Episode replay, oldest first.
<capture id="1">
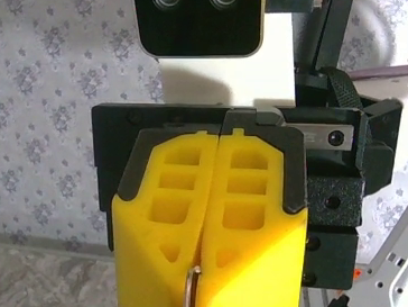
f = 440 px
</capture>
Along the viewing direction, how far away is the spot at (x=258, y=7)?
14.5 cm
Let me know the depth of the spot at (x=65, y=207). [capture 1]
82.7 cm
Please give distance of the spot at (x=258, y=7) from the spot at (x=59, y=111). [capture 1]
67.1 cm
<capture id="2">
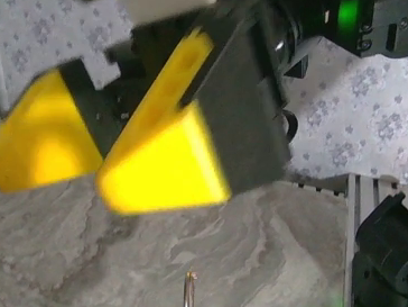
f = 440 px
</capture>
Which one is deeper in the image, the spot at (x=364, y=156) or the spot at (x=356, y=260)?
The spot at (x=364, y=156)
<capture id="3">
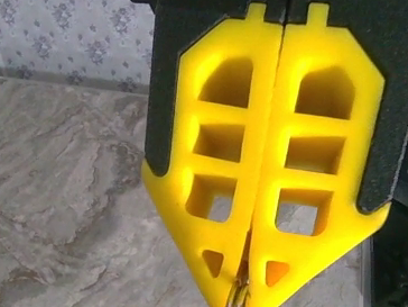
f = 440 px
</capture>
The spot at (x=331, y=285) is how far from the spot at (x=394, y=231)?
8.5 cm
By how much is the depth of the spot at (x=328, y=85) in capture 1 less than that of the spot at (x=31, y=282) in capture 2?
25.7 cm
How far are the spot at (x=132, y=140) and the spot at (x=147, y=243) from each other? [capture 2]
46.5 cm
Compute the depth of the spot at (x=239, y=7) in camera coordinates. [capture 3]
8.9 cm
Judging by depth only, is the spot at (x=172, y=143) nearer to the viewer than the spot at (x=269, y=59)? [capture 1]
Yes
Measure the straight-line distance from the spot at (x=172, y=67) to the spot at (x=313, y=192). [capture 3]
3.8 cm
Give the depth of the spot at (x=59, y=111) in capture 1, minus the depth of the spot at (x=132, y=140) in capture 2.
62.3 cm
